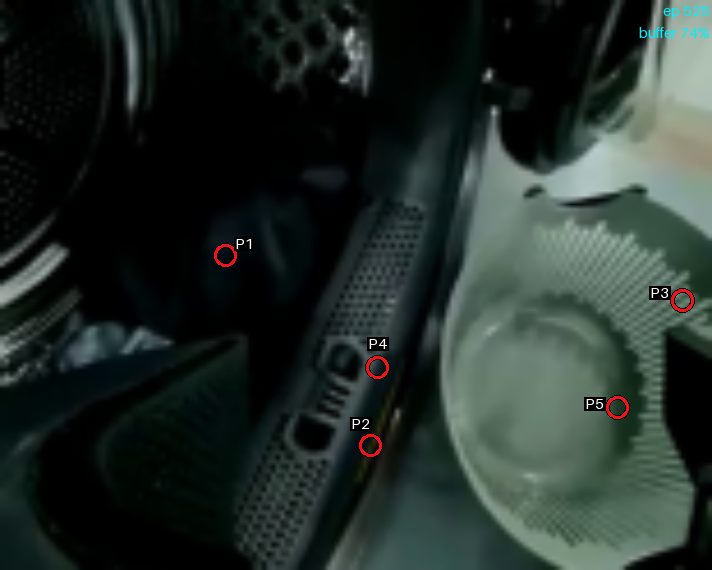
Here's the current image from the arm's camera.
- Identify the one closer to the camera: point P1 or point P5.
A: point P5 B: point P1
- B
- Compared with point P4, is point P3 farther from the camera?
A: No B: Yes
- B
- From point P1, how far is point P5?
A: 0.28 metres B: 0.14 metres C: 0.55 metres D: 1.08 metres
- C
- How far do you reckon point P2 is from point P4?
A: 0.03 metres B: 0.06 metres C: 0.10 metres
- B
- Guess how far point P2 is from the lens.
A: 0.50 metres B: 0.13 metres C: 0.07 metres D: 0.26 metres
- D
